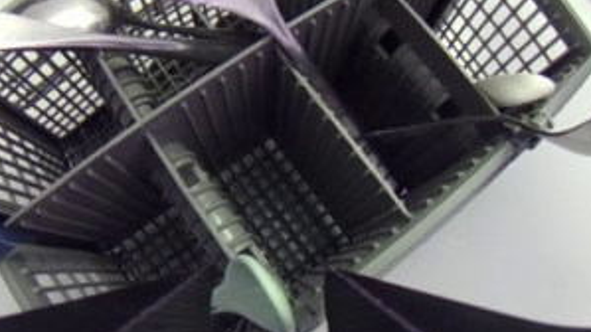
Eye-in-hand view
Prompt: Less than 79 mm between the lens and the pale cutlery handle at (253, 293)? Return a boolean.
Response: False

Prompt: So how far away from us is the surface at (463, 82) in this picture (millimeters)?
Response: 152

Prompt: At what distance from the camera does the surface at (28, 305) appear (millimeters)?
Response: 112

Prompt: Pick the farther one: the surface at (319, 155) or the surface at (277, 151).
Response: surface at (277, 151)

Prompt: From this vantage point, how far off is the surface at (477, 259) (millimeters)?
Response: 244

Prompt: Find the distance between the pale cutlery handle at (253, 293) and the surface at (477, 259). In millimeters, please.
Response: 184

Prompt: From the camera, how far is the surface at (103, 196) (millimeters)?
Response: 151

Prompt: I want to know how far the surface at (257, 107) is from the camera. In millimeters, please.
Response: 181

